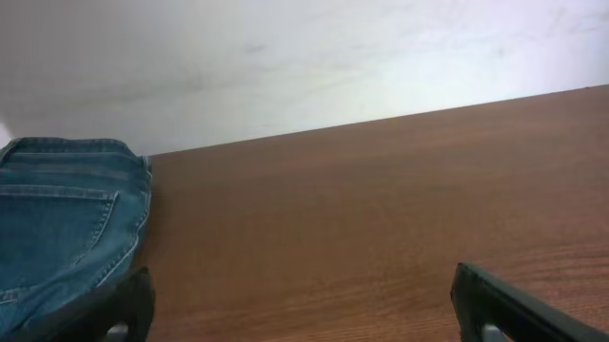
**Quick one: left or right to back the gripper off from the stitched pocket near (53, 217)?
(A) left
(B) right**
B

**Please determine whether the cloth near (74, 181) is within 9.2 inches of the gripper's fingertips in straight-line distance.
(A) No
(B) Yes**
A

